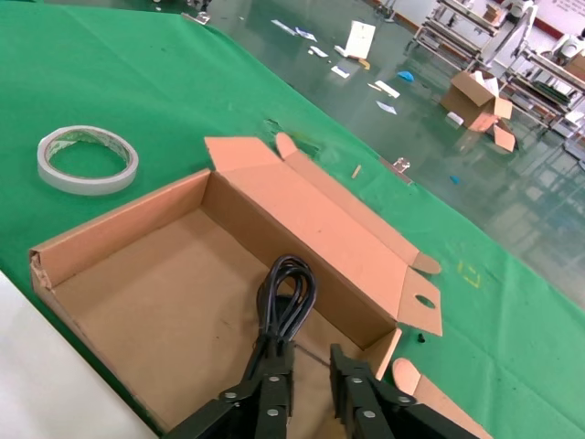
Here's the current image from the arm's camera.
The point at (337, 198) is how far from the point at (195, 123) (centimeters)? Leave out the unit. 22.7
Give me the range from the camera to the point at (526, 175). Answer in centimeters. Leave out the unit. 400.6
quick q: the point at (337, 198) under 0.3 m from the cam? no
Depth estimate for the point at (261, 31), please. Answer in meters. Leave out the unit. 3.314
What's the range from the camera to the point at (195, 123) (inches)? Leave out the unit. 19.8
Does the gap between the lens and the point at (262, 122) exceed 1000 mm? no
